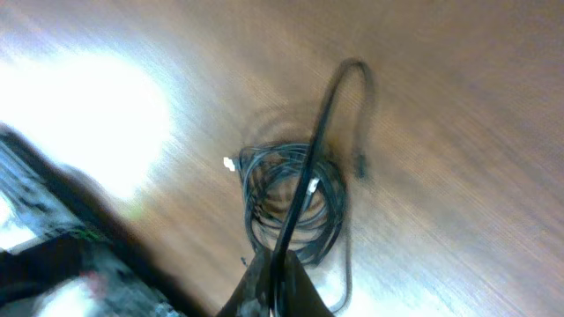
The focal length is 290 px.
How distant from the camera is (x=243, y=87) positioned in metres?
0.271

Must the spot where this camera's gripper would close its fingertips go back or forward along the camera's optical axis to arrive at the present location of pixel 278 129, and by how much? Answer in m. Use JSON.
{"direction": "forward", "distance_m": 0.175}

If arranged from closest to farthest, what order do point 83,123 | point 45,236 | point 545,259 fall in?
point 545,259 → point 45,236 → point 83,123

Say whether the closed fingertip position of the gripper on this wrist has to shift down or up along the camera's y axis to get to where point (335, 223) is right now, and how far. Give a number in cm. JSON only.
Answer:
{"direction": "down", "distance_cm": 2.8}

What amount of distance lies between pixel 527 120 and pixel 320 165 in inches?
6.44

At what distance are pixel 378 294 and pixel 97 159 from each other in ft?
1.120

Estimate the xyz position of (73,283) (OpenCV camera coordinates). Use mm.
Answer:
(-227, 139, 312)

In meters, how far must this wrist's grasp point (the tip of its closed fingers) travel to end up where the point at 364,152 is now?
0.180

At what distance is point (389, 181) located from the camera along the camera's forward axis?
252 millimetres

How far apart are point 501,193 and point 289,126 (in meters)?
0.185

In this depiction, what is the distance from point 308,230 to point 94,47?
0.299 meters

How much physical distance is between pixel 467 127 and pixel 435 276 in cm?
13.5

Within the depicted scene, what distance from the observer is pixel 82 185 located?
34.8 cm

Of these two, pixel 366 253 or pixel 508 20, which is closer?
pixel 508 20

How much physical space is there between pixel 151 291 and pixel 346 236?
227 mm

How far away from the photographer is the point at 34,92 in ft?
1.115

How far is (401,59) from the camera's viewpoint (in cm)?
23.2

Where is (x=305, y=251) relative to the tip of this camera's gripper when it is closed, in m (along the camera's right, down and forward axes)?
(0.026, 0.059, 0.191)

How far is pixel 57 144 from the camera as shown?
346 mm

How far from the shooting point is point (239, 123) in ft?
0.917

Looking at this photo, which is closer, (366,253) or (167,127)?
(366,253)

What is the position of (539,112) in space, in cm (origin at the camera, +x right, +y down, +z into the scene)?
(19.6, -3.4, 21.4)

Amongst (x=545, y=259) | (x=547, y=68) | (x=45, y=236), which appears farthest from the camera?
(x=45, y=236)

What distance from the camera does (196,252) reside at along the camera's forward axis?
12.64 inches

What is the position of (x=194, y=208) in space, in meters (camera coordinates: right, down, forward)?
(-0.093, 0.055, 0.311)

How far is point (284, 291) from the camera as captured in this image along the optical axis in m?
0.066

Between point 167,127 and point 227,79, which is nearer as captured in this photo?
point 227,79
